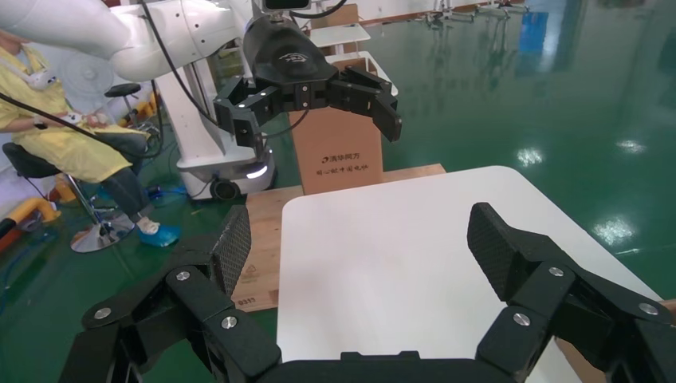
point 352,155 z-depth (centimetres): 153.7
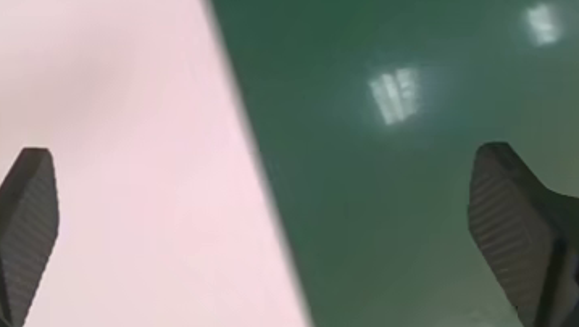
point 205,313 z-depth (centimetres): 36.5
